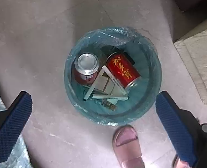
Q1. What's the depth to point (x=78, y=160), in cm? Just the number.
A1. 69.2

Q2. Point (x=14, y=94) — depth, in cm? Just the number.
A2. 65.2

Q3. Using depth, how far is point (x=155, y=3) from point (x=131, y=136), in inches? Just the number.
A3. 24.4

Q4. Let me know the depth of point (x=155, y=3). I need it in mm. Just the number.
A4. 721

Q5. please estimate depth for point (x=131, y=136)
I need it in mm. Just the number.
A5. 690

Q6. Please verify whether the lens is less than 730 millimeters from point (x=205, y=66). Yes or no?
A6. Yes

